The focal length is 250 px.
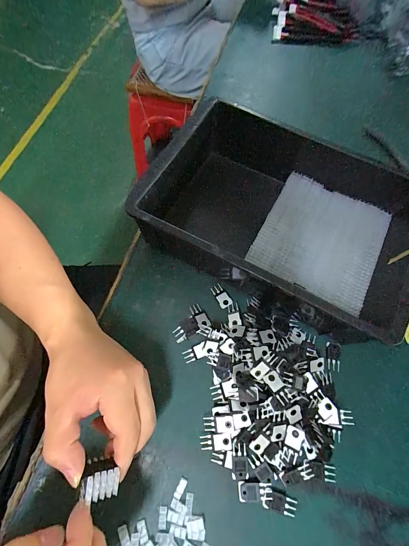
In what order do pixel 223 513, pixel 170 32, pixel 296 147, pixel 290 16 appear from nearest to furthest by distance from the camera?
1. pixel 223 513
2. pixel 296 147
3. pixel 290 16
4. pixel 170 32

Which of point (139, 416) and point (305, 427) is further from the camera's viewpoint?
point (305, 427)

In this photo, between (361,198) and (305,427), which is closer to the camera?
(305,427)

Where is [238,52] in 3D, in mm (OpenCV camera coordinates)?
(69, -452, 520)

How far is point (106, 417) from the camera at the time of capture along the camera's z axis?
0.201 m

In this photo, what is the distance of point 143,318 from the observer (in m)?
0.304

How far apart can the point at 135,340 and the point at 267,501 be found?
20.4 cm

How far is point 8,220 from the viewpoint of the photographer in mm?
277

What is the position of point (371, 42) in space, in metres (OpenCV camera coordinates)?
(0.362, -0.500, 0.551)

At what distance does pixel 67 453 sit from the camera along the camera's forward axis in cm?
19.2

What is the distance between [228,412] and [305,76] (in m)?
0.757

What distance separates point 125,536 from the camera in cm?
23.0

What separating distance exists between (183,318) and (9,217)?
223 millimetres

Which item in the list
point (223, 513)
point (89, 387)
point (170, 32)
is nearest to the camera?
point (89, 387)

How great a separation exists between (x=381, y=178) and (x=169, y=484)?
0.413 metres

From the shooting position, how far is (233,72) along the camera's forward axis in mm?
573

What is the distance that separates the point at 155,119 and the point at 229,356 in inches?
36.99

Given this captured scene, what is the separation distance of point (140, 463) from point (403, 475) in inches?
10.49

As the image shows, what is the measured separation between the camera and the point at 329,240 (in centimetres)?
31.4

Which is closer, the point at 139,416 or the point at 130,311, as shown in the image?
the point at 139,416

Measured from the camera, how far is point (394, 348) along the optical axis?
0.299m

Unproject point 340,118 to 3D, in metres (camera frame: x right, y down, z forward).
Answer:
(0.362, -0.409, 0.674)

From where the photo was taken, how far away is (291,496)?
0.242m
